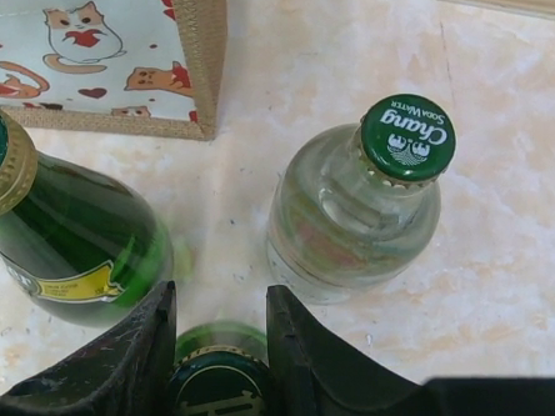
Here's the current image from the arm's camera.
Width across the green Chang cap at (408, 141), please. Roughly is fine. Say it as you would aloud.
Answer: Twenty-six millimetres.
The green Chang cap at (408, 141) or the canvas bag, farther from camera?
Answer: The canvas bag.
